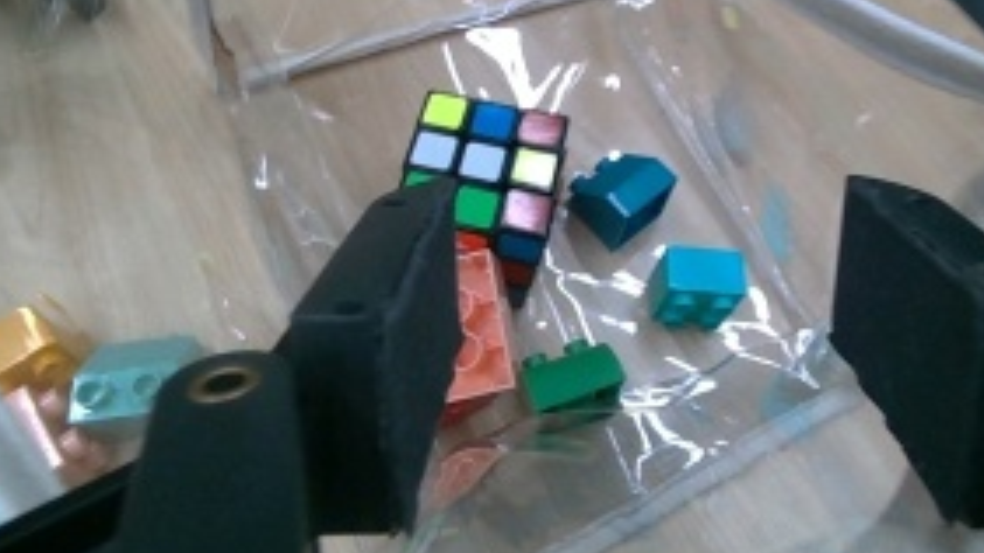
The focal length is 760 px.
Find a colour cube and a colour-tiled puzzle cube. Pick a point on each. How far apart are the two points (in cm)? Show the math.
Colour cube: pixel (695, 288), depth ≈ 29.3 cm
Colour-tiled puzzle cube: pixel (488, 145), depth ≈ 28.2 cm
Difference across the image ≈ 9.5 cm
Depth difference = 29.3 - 28.2 = 1.1 cm
Straight-line distance = √(difference across the image² + depth difference²) = √(9.5² + 1.1²) = 9.6 cm
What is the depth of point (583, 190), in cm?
32.0
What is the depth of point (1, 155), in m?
0.312
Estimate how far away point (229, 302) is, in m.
0.295
